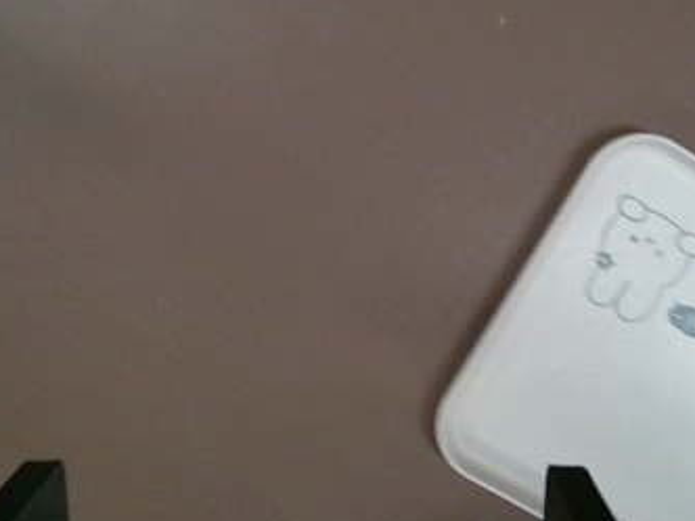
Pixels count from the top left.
(1) Estimate how far from the lens pixel (591, 388) is. No need to be exact. Reply in plain English.
Solution: It's about 0.47 m away.
(2) From the camera, how far is pixel (472, 429)? No need to be exact. Reply in plain English.
Solution: It's roughly 0.47 m from the lens.
(3) Distance between pixel (599, 438) and pixel (394, 174) please
No need to be exact. Reply in plain English.
Solution: That's roughly 0.19 m.
